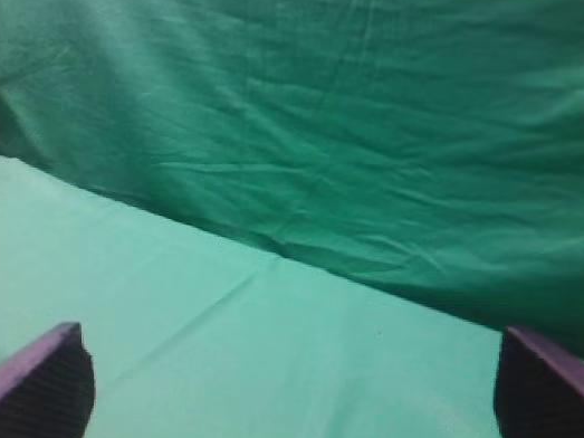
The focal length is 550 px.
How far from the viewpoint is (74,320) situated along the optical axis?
448 mm

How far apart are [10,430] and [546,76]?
44.3 cm

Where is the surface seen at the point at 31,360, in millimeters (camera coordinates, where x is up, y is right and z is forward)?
(-24, -45, 97)

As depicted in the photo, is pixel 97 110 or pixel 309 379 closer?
pixel 309 379

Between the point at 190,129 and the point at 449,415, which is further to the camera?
the point at 190,129

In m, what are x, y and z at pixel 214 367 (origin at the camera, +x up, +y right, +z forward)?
(-0.109, -0.057, 0.412)

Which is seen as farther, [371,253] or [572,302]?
[371,253]

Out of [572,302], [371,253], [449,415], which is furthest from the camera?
[371,253]

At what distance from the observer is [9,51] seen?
0.72 m

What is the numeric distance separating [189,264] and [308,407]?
0.715 feet

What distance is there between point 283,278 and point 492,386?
0.21 meters

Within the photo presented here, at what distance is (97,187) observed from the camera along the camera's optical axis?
71.6 cm

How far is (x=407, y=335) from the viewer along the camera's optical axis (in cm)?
46.6

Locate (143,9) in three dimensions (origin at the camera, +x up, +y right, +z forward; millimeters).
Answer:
(229, -162, 596)

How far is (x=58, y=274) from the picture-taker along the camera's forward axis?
507mm

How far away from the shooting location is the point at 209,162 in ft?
2.03

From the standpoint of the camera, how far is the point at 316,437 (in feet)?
1.18

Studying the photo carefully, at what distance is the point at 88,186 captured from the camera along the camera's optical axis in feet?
2.38

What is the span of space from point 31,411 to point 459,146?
44.0cm

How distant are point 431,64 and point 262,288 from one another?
0.830ft

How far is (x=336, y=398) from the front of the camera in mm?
393

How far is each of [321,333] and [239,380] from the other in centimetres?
8.8

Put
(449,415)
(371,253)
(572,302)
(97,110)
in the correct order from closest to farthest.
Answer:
(449,415)
(572,302)
(371,253)
(97,110)
